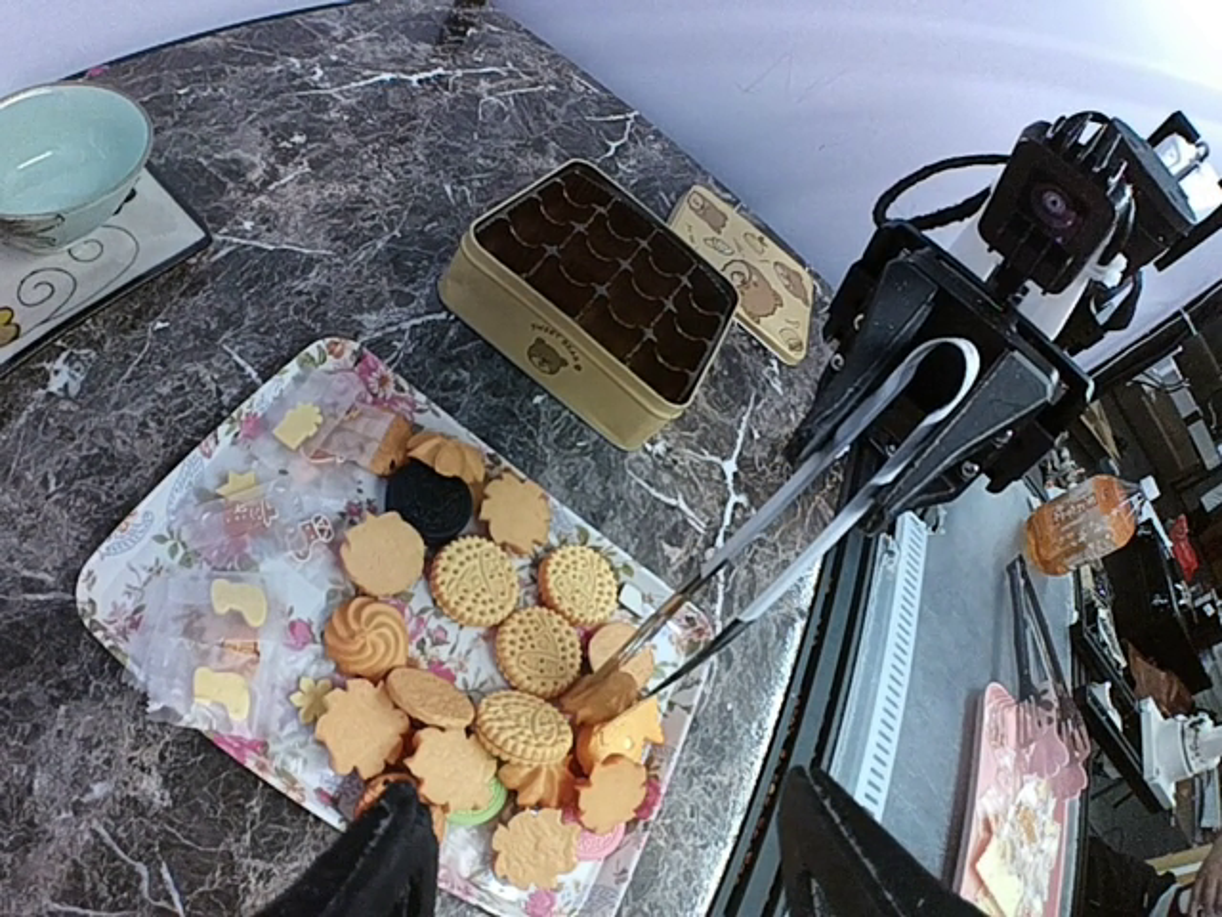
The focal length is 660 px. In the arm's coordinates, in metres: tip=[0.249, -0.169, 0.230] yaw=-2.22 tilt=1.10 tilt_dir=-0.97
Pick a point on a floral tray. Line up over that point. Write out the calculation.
Floral tray: at (134, 593)
Going straight down, the gripper lands at: (354, 822)
Error right in the picture ≈ -0.115 m
Error up in the picture ≈ 0.079 m
Picture right, in the arm's axes = (cos(yaw), sin(yaw)) = (cos(-2.22), sin(-2.22)) = (-0.605, -0.797)
Picture up, in the arm's axes = (-sin(yaw), cos(yaw)) = (0.797, -0.605)
Move = error right × picture right + error up × picture up = -0.115 × (-0.605, -0.797) + 0.079 × (0.797, -0.605) = (0.133, 0.044) m
Target = tip + move = (0.249, -0.169) + (0.133, 0.044) = (0.382, -0.125) m
Length of the move = √(0.133² + 0.044²) = 0.140 m
Lined up already (within 0.02 m)? 0.140 ≥ 0.02, so no
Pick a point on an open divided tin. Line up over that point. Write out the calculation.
Open divided tin: at (554, 354)
Going straight down, the gripper lands at: (354, 822)
Error right in the picture ≈ 0.077 m
Error up in the picture ≈ 0.281 m
Picture right, in the arm's axes = (cos(yaw), sin(yaw)) = (cos(-2.22), sin(-2.22)) = (-0.605, -0.797)
Picture up, in the arm's axes = (-sin(yaw), cos(yaw)) = (0.797, -0.605)
Move = error right × picture right + error up × picture up = 0.077 × (-0.605, -0.797) + 0.281 × (0.797, -0.605) = (0.177, -0.231) m
Target = tip + move = (0.249, -0.169) + (0.177, -0.231) = (0.426, -0.400) m
Length of the move = √(0.177² + (-0.231)²) = 0.291 m
Lined up already (within 0.02 m)? 0.291 ≥ 0.02, so no
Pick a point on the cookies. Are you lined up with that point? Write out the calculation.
Cookies: at (539, 652)
Going straight down, the gripper lands at: (354, 822)
Error right in the picture ≈ 0.087 m
Error up in the picture ≈ 0.097 m
Picture right, in the arm's axes = (cos(yaw), sin(yaw)) = (cos(-2.22), sin(-2.22)) = (-0.605, -0.797)
Picture up, in the arm's axes = (-sin(yaw), cos(yaw)) = (0.797, -0.605)
Move = error right × picture right + error up × picture up = 0.087 × (-0.605, -0.797) + 0.097 × (0.797, -0.605) = (0.025, -0.128) m
Target = tip + move = (0.249, -0.169) + (0.025, -0.128) = (0.274, -0.297) m
Length of the move = √(0.025² + (-0.128)²) = 0.130 m
Lined up (within 0.02 m)? 0.130 ≥ 0.02, so no
